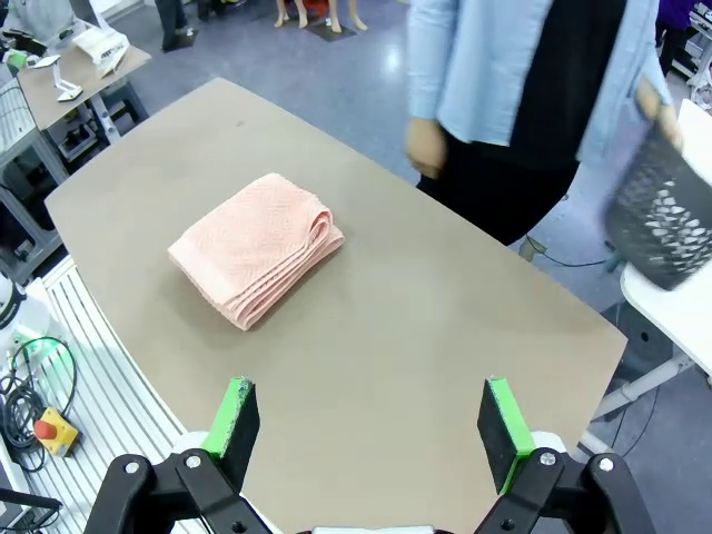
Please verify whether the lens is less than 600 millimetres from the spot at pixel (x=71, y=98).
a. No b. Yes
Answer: a
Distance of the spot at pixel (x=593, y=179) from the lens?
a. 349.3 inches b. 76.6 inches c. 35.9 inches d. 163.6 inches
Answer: b
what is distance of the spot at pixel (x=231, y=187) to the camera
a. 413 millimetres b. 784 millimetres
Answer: b
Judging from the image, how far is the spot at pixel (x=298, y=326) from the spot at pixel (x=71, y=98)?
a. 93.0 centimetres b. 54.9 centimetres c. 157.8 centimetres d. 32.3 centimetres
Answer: c
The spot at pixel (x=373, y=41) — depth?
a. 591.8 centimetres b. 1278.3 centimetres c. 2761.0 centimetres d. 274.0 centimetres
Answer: d
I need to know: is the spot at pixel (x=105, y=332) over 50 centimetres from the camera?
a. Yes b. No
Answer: a
